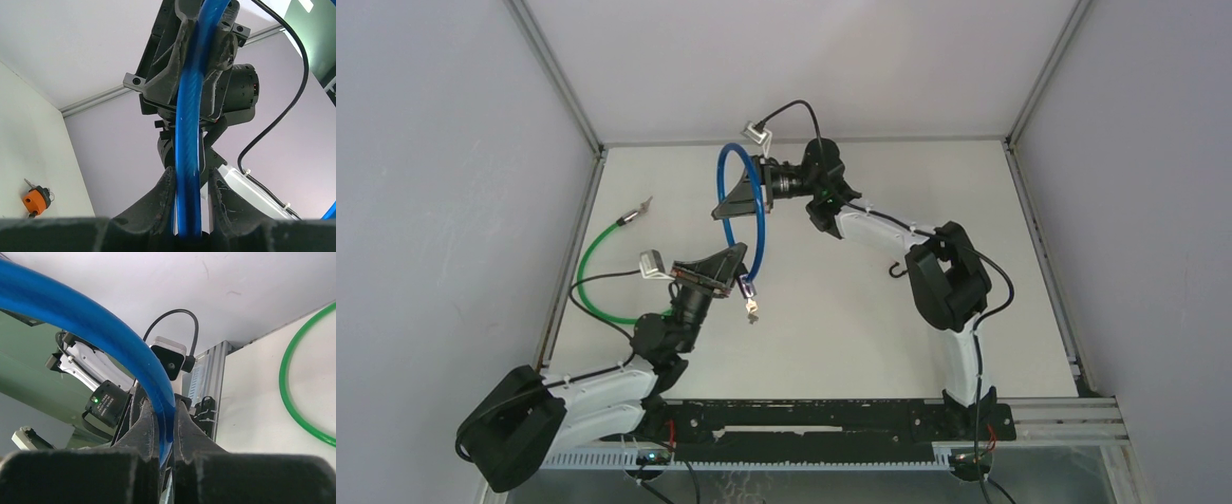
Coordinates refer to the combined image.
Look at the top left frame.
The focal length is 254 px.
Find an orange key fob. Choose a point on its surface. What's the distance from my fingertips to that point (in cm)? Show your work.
Where the fingertips would meet: pixel (194, 172), depth ≈ 14.9 cm
Orange key fob: pixel (35, 201), depth ≈ 45.6 cm
Forward = object depth - fingertip depth = 45.6 - 14.9 = 30.7 cm
Right of the fingertips ≈ -29.2 cm
Down from the fingertips ≈ 8.9 cm
Total distance = √(forward² + right² + down²) = √(30.7² + (-29.2)² + 8.9²) = 43.3 cm
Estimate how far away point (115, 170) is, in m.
0.860
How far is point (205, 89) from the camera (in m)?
0.152
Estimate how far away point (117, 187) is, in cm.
84.2
